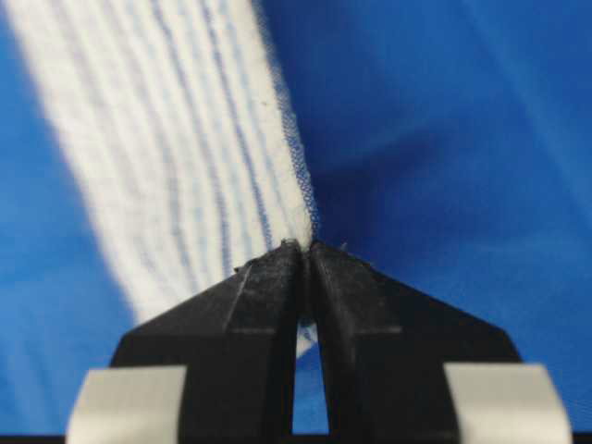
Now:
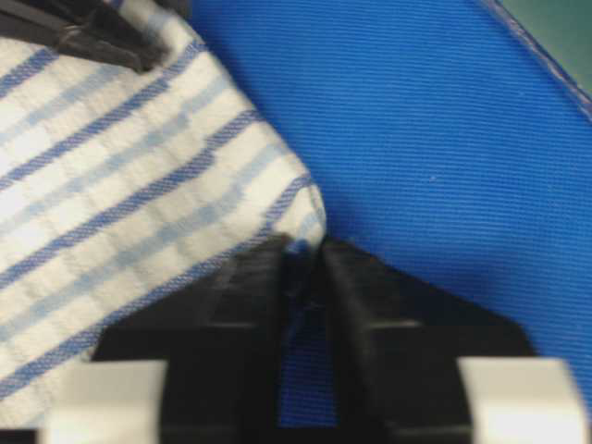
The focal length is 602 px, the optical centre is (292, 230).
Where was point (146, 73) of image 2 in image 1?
out of view
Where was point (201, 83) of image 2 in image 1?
out of view
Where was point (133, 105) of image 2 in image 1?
out of view
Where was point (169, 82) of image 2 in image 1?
out of view
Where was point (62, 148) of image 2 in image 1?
out of view
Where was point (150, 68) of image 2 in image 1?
out of view
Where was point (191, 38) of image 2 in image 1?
out of view
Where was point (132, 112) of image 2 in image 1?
out of view
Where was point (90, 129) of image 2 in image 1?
out of view
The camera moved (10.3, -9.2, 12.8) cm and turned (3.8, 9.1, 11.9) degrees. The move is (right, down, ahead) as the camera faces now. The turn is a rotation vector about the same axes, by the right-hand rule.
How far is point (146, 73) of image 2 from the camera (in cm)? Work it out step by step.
Same point in image 1: out of view, so can't triangulate
Estimated depth: about 17.7 cm
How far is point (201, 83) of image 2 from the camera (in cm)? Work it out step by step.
Same point in image 1: out of view, so can't triangulate
Estimated depth: about 17.7 cm
